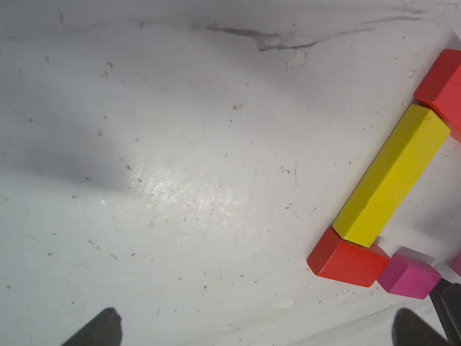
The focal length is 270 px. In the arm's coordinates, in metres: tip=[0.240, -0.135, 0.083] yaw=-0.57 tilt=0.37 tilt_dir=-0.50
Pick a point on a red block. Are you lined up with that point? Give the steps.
Red block: pixel (454, 90)
Spot straight below the gripper: (216, 215)
Gap right in the image ≈ 0.138 m
Gap up in the image ≈ 0.057 m
Image right, in the arm's axes = (cos(yaw), sin(yaw)) = (cos(-0.57), sin(-0.57)) = (0.842, -0.540)
Image up, in the arm's axes = (-sin(yaw), cos(yaw)) = (0.540, 0.842)
Move = gap right * image right + gap up * image up = 0.138 * (0.842, -0.540) + 0.057 * (0.540, 0.842) = (0.147, -0.027) m
Goal = tip + move = (0.240, -0.135) + (0.147, -0.027) = (0.387, -0.162) m
Distance to move = sqrt(0.147^2 + (-0.027)^2) = 0.149 m
Lined up (within 0.02 m)? 0.149 >= 0.02, so no
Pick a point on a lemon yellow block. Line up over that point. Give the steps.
Lemon yellow block: pixel (418, 136)
Spot straight below the gripper: (216, 215)
Gap right in the image ≈ 0.120 m
Gap up in the image ≈ 0.033 m
Image right, in the arm's axes = (cos(yaw), sin(yaw)) = (cos(-0.57), sin(-0.57)) = (0.842, -0.540)
Image up, in the arm's axes = (-sin(yaw), cos(yaw)) = (0.540, 0.842)
Move = gap right * image right + gap up * image up = 0.120 * (0.842, -0.540) + 0.033 * (0.540, 0.842) = (0.119, -0.037) m
Goal = tip + move = (0.240, -0.135) + (0.119, -0.037) = (0.359, -0.172) m
Distance to move = sqrt(0.119^2 + (-0.037)^2) = 0.125 m
Lined up to begin with (within 0.02 m)? 0.125 >= 0.02, so no
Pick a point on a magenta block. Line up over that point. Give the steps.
Magenta block: pixel (410, 278)
Spot straight below the gripper: (216, 215)
Gap right in the image ≈ 0.157 m
Gap up in the image ≈ -0.091 m
Image right, in the arm's axes = (cos(yaw), sin(yaw)) = (cos(-0.57), sin(-0.57)) = (0.842, -0.540)
Image up, in the arm's axes = (-sin(yaw), cos(yaw)) = (0.540, 0.842)
Move = gap right * image right + gap up * image up = 0.157 * (0.842, -0.540) + (-0.091) * (0.540, 0.842) = (0.083, -0.161) m
Goal = tip + move = (0.240, -0.135) + (0.083, -0.161) = (0.323, -0.296) m
Distance to move = sqrt(0.083^2 + (-0.161)^2) = 0.181 m
Lined up to begin with (within 0.02 m)? 0.181 >= 0.02, so no
